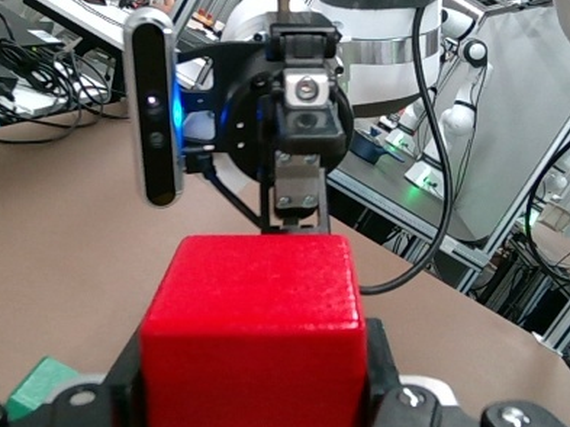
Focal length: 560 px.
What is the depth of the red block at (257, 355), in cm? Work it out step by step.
True span ≈ 4.7 cm
Edges: (141, 355), (364, 355)
Apparent span = 364 − 141 = 223 px
Depth = focal length × true span / apparent span = 560 × 4.7 / 223 = 11.8 cm
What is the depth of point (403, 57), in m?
0.416
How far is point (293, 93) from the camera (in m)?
0.265
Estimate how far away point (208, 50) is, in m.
0.319
